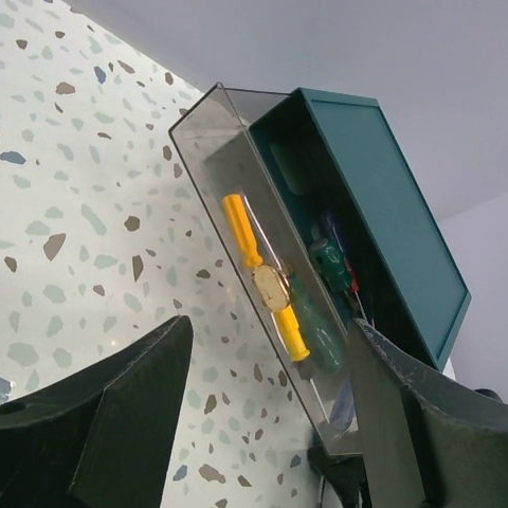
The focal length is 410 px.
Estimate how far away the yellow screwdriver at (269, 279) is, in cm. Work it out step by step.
Real size ≈ 15.4 cm
Endpoints: (227, 195), (307, 356)
Size in the image = sqrt((307 - 227)^2 + (356 - 195)^2) = 180 px
Depth = focal length * real size / size in the image = 410 * 15.4 / 180 = 35.1 cm
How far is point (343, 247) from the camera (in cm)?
49.1
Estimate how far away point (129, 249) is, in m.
0.385
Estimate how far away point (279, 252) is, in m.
0.343
